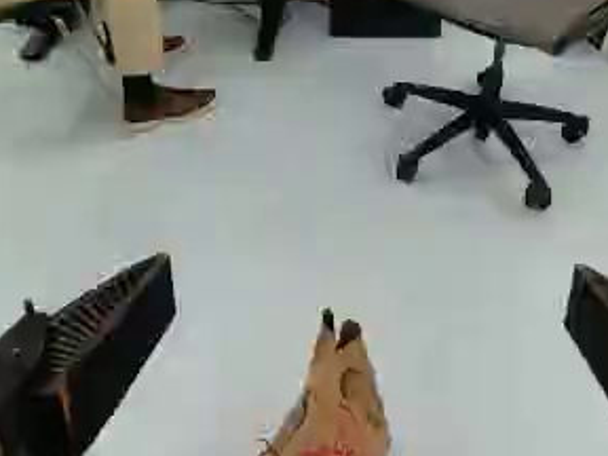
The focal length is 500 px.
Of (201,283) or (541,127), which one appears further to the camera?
(541,127)

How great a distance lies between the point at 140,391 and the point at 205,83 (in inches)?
45.02

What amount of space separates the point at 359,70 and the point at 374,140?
436 millimetres

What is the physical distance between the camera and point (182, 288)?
1258 millimetres

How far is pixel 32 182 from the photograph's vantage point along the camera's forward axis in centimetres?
154.7

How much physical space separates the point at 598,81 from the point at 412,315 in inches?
50.22

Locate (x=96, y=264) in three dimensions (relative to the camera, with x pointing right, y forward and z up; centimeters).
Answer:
(-50.1, 132.6, -8.1)

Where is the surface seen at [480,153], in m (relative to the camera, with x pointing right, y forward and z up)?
(0.552, 1.503, 0.235)

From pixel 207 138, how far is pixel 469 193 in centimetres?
83.9

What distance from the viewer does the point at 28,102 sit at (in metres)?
1.831

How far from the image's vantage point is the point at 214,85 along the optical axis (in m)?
1.848

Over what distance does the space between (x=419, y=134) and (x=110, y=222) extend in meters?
0.941

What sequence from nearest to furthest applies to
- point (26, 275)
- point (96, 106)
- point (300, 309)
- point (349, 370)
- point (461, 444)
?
point (349, 370) → point (461, 444) → point (300, 309) → point (26, 275) → point (96, 106)

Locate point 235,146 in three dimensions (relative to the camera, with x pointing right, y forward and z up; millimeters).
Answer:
(-212, 1599, 261)

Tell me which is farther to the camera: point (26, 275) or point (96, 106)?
point (96, 106)

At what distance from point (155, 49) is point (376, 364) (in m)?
1.044

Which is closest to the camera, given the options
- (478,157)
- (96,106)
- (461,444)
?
(461,444)

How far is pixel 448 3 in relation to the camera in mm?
1068

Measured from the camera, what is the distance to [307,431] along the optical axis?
705mm

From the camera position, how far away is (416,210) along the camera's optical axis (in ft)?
4.478

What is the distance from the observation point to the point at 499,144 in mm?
1523

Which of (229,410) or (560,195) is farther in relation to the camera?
(560,195)

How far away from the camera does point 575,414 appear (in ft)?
3.241
